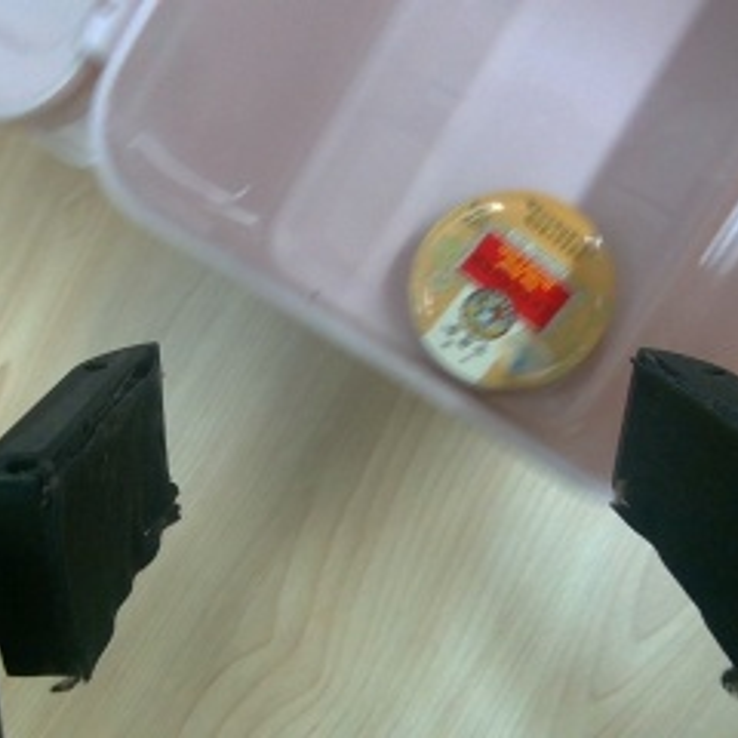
Input: Planning a pinch grasp on the round gold candy tin: how wide is it? Reply in plain English.
Output: Something like 7.2 cm.
